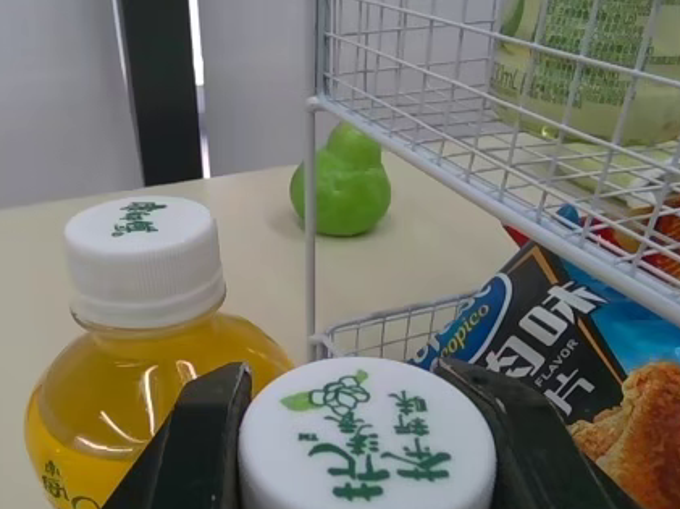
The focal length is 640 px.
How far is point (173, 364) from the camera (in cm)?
12.3
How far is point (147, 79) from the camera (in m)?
0.630
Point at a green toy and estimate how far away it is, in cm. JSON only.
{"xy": [354, 189], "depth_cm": 44.2}
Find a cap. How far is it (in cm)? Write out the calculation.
Position in the image: (369, 458)
Opposite edges: (243, 496), (490, 496)
Size in the image = 490 - 243 = 247 px
Real size ≈ 2.7 cm
Distance from the camera = focal length * real size / size in the image = 640 * 2.7 / 247 = 7.0 cm
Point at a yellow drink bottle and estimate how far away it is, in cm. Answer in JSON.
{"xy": [146, 270], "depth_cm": 11.1}
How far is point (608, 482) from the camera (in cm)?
6.6
